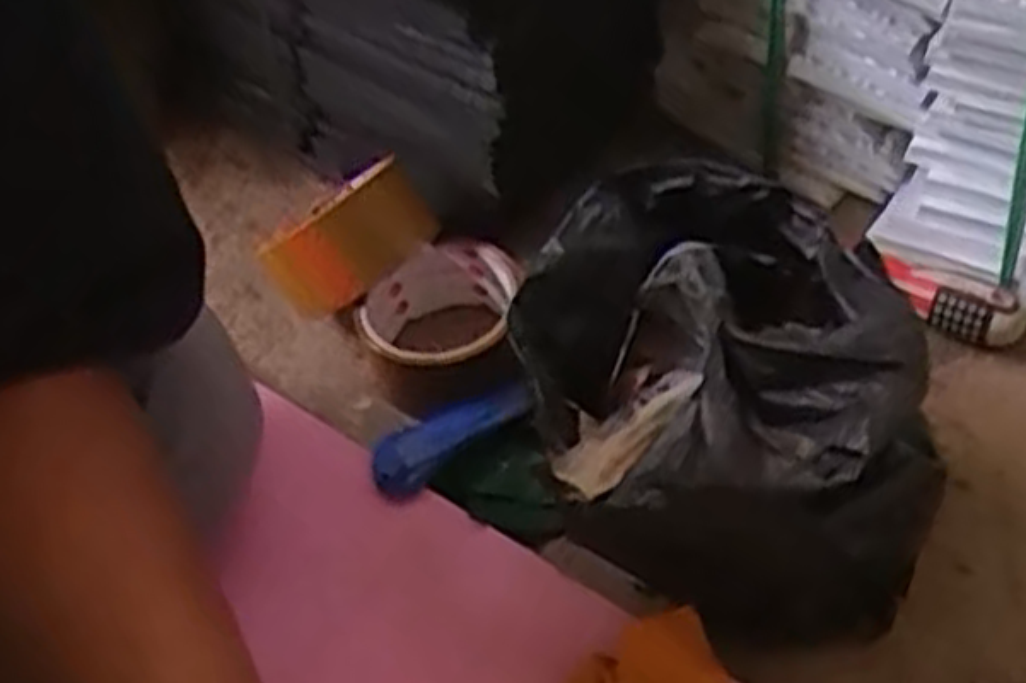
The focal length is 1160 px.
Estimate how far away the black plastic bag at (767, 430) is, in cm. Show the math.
Edges: (727, 165), (727, 636)
Actual size ≈ 20.5 cm
Apparent size = 636 − 165 = 471 px
Depth = focal length × actual size ÷ apparent size = 1160 × 20.5 ÷ 471 = 50.5 cm
